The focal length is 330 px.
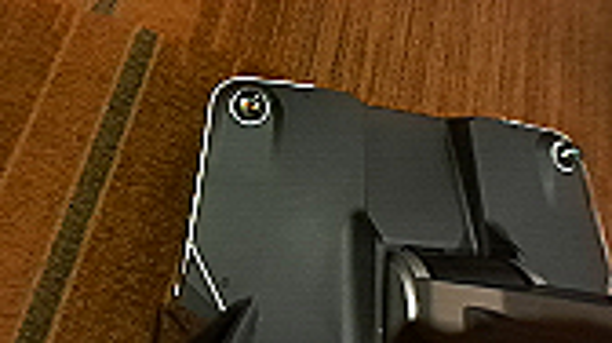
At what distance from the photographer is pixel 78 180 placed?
645 millimetres

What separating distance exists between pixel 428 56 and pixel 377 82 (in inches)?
6.91

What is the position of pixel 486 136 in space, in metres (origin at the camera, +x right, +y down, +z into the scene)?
(0.299, -0.057, 0.547)

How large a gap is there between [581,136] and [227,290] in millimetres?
1071

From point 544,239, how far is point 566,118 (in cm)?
64.8

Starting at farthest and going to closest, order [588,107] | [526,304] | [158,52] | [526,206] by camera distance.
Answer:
1. [588,107]
2. [158,52]
3. [526,206]
4. [526,304]

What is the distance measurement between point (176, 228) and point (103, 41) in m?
0.421

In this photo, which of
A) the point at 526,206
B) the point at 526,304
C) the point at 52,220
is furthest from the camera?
the point at 52,220

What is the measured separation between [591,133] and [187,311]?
1148 mm

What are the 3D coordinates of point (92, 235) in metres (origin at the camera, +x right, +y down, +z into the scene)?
(-0.407, 0.122, 0.633)

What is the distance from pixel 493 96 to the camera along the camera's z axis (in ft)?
3.028

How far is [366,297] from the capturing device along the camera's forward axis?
1.306ft

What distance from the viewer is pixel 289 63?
2.418 feet

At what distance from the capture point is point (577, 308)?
0.926ft

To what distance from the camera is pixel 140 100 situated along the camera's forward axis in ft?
2.272

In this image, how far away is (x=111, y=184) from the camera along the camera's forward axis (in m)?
0.655

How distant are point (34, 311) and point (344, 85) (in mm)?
778

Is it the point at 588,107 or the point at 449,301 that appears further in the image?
the point at 588,107

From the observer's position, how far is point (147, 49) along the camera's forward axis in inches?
28.09

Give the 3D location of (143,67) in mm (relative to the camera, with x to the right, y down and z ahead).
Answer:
(-345, -222, 706)

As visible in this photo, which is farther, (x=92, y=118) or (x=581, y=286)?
(x=92, y=118)

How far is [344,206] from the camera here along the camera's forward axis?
0.445 meters

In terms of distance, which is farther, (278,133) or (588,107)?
(588,107)
